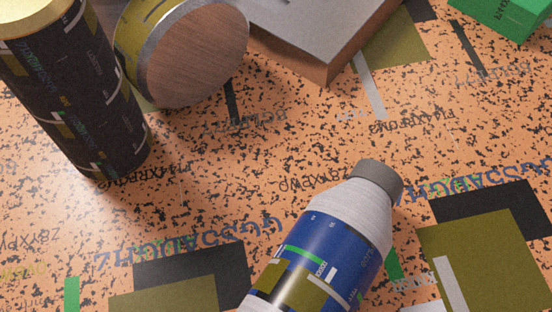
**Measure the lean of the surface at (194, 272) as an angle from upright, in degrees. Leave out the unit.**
90

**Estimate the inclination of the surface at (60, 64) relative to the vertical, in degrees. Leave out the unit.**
0

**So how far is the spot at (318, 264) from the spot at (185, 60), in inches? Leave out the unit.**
5.8

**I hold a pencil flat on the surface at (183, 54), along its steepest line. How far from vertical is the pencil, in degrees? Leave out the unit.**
0

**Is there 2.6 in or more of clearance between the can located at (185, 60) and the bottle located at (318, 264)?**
yes

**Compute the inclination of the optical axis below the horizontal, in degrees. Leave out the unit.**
60

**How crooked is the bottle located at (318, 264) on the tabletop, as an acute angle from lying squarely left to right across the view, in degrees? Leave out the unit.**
57

